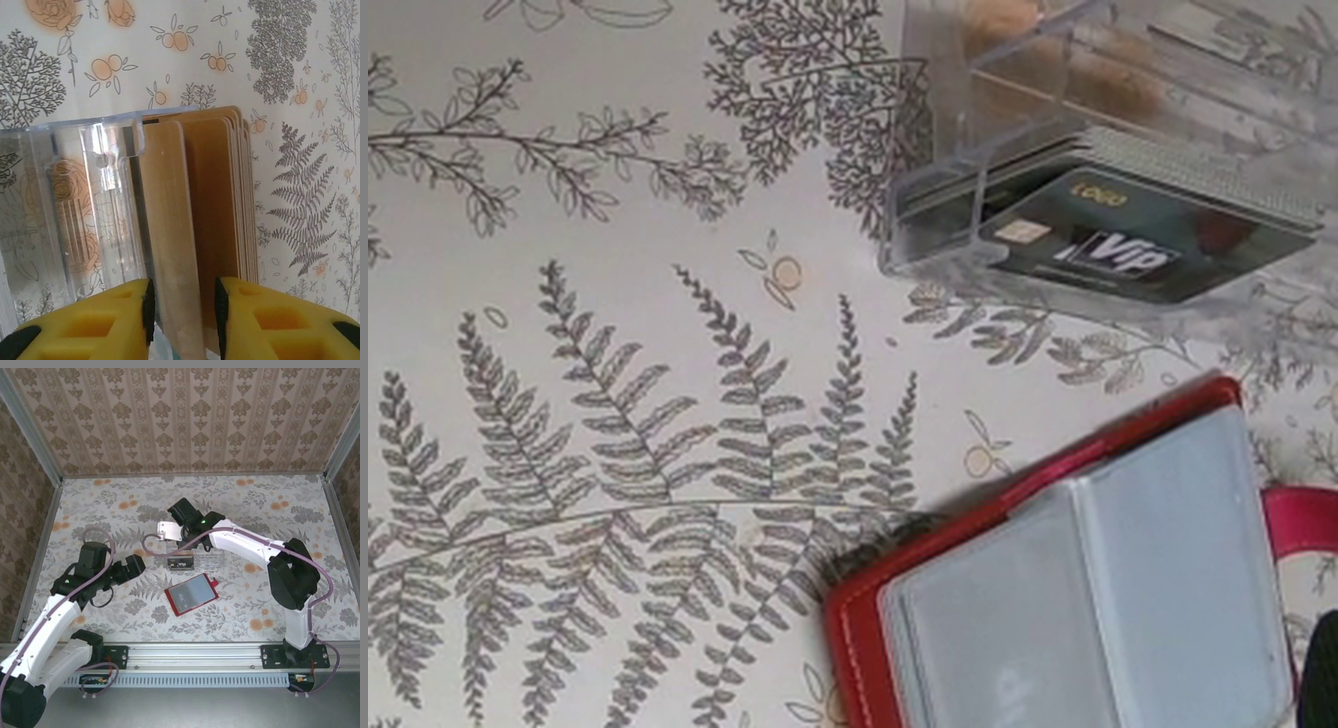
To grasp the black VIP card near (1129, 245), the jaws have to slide right.
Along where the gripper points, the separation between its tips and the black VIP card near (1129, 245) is 165 mm.
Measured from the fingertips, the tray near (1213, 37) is 292 mm away.
